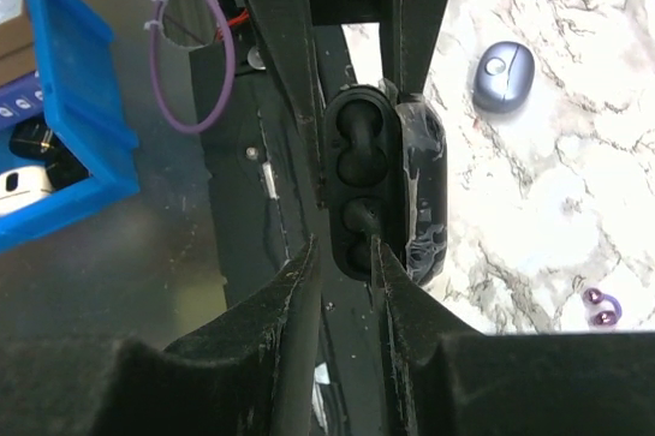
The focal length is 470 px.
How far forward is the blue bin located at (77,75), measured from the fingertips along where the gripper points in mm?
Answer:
264mm
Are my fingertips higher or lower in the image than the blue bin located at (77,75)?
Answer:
lower
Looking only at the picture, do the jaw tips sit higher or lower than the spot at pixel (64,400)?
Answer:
higher
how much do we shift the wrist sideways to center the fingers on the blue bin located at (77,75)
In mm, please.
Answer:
left by 246mm
